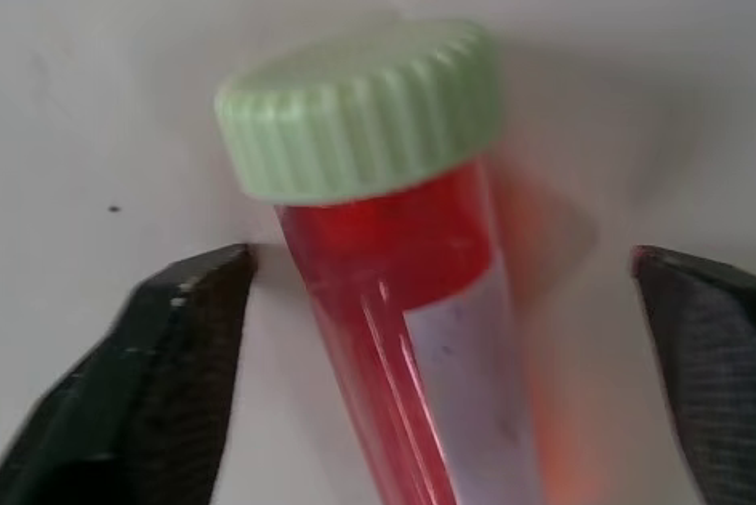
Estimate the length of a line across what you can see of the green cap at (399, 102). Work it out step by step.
Actual size ≈ 3.5 cm
Edges: (230, 157), (498, 71)
Size in pixels = sqrt((498 - 230)^2 + (157 - 71)^2) = 281 px
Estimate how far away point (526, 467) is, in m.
0.099
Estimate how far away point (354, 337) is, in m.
0.090
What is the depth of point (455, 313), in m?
0.085
